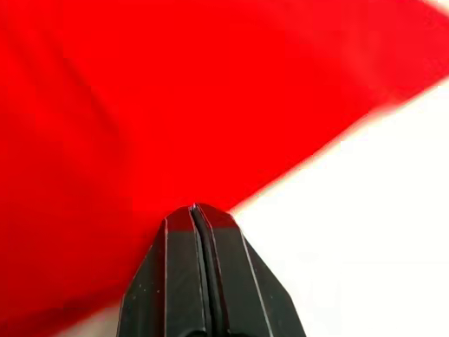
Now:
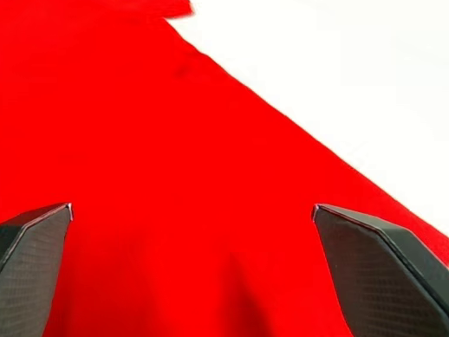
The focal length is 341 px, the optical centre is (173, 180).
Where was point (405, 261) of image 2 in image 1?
on the gripper
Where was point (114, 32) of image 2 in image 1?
out of view
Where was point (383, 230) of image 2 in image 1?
on the gripper
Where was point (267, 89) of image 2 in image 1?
out of view
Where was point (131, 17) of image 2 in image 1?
out of view
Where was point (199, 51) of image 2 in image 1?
out of view
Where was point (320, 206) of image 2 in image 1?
on the gripper
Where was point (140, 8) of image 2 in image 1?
out of view
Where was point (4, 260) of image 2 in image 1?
on the gripper
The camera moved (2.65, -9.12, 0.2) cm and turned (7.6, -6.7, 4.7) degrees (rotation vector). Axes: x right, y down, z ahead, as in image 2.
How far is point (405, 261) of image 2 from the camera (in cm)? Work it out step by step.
In image 1: it moves with the camera, so can't triangulate
Depth ≈ 6.3 cm
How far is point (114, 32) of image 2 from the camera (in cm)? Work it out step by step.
In image 1: out of view, so can't triangulate
Depth ≈ 29.0 cm
